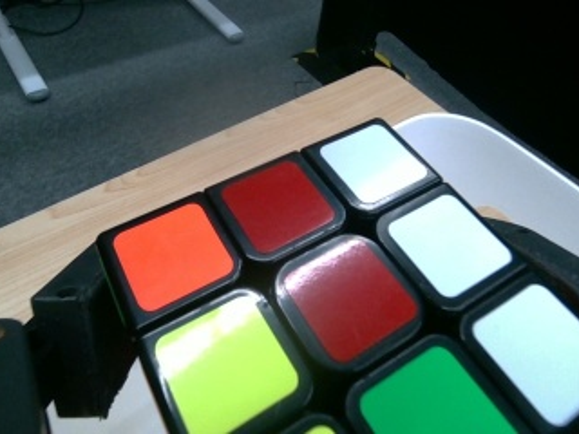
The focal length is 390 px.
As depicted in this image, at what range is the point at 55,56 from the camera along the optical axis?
4.433 ft

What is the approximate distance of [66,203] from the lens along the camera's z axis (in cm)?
31.1

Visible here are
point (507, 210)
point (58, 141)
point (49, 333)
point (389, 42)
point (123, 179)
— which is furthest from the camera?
point (389, 42)

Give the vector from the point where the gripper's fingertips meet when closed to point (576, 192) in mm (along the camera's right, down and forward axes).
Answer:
(126, -18, 71)

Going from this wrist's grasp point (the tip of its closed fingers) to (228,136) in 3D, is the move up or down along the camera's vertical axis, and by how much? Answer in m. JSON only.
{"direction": "up", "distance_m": 0.084}

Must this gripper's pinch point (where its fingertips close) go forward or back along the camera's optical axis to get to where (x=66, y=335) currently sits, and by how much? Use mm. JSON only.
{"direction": "back", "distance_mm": 47}

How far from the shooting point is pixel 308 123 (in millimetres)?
403

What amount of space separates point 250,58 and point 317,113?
47.25 inches

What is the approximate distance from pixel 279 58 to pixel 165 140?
60.2cm

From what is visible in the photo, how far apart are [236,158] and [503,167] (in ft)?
0.746

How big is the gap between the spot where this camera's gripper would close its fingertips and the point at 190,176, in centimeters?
25.3

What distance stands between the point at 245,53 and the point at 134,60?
41.2cm

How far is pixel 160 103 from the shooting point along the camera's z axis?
1283mm

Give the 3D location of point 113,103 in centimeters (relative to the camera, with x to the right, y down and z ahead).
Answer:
(-57.8, -37.1, 125.3)

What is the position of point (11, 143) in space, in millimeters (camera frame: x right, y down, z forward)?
(-818, -216, 1108)

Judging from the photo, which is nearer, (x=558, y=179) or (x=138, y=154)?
(x=558, y=179)

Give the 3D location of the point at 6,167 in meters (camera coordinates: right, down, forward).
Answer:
(-0.795, -0.140, 1.056)

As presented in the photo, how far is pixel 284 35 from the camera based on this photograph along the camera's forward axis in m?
1.613

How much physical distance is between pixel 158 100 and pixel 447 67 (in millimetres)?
1024

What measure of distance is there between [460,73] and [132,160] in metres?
1.134

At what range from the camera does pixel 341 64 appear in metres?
1.450

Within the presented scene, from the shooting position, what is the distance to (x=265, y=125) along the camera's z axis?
15.43 inches

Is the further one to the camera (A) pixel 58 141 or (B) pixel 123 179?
(A) pixel 58 141

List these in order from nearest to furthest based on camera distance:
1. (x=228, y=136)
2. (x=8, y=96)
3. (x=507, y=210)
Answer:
1. (x=507, y=210)
2. (x=228, y=136)
3. (x=8, y=96)

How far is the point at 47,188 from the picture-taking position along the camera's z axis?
1.035 metres

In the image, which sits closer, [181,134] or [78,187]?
[78,187]

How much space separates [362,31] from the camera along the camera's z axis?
1.330 m
